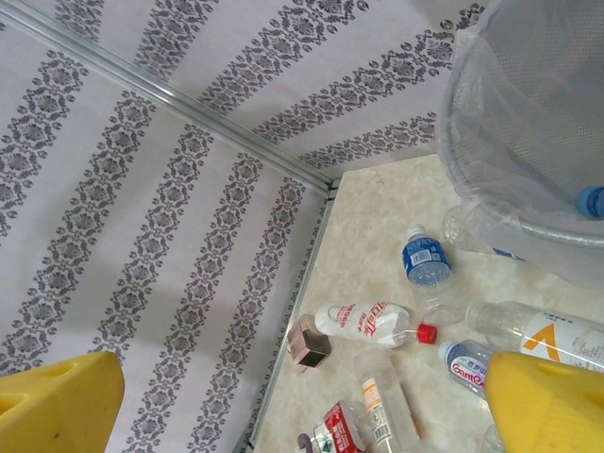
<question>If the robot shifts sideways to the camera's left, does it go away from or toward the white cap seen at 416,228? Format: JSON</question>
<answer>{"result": "away from"}</answer>
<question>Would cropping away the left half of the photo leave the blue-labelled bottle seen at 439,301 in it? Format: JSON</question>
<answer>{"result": "yes"}</answer>
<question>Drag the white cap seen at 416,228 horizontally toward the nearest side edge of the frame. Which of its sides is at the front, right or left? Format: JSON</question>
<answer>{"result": "right"}</answer>
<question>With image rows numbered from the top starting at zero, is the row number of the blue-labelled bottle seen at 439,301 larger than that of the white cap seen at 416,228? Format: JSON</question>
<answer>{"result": "yes"}</answer>
